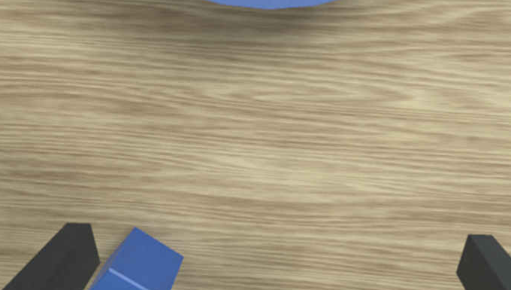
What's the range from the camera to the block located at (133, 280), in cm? 18.2
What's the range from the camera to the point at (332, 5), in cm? 14.5
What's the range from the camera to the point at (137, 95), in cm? 17.2
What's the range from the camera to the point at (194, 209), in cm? 19.7
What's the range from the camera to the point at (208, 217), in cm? 19.8
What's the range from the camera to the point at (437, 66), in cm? 15.0
